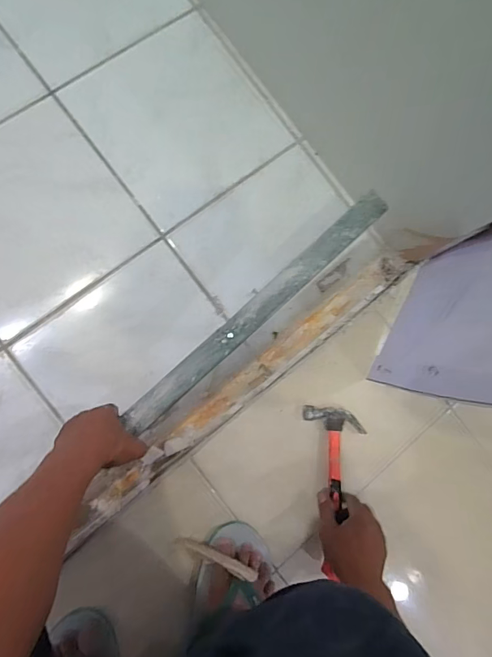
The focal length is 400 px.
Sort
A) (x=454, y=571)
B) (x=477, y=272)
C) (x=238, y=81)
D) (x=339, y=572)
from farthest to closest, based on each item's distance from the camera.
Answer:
(x=454, y=571)
(x=238, y=81)
(x=477, y=272)
(x=339, y=572)

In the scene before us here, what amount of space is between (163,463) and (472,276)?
0.54 m

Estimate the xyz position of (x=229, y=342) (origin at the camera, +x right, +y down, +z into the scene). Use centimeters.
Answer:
(-2.3, 2.0, 56.2)

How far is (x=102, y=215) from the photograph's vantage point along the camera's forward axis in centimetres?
66.4

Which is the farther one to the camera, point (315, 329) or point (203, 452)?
point (315, 329)

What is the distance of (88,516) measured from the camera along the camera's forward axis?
610 mm

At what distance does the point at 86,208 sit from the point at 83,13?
1.138 ft

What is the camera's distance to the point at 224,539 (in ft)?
1.99

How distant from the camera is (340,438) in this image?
0.64 meters

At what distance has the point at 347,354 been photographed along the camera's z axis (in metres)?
0.67

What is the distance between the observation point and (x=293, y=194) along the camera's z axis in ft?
2.33

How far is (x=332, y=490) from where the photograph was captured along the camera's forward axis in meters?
0.63

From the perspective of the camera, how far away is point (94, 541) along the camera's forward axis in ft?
1.93

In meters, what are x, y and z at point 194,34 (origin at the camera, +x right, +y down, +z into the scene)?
(-0.091, -0.522, 0.718)

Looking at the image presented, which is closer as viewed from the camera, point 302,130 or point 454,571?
point 302,130

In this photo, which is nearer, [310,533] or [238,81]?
[310,533]

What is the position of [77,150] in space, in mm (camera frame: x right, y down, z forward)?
(-278, -293, 667)

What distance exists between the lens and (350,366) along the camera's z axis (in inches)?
26.45

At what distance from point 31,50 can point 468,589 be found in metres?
1.51

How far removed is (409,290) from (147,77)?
58.7 cm

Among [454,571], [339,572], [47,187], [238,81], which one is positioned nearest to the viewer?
[339,572]

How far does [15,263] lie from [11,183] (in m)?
0.13

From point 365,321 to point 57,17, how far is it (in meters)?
0.73
